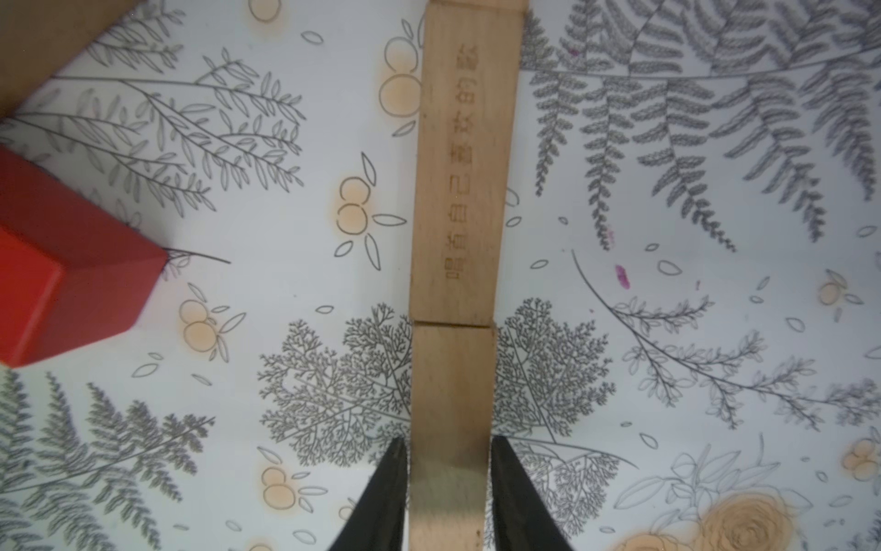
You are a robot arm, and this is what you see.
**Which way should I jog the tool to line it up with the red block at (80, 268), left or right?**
left

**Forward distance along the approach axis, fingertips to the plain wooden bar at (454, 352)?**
0.7 cm

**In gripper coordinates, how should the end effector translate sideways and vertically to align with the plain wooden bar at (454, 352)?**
right: 0.2 cm and up: 3.1 cm

